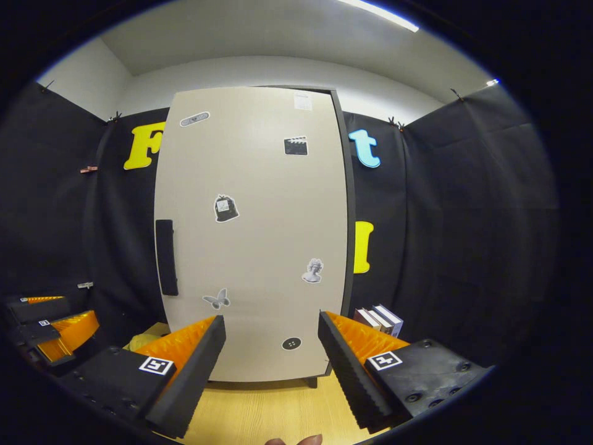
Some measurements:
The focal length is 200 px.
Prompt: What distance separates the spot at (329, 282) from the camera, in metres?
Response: 0.378 metres

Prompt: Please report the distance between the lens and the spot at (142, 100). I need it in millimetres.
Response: 625 millimetres

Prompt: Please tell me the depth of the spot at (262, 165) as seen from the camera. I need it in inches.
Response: 13.5 inches

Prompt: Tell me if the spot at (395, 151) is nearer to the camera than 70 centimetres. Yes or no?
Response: no

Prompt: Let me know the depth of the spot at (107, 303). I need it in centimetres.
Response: 48.6 centimetres

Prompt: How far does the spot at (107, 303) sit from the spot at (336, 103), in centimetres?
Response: 116.8 centimetres

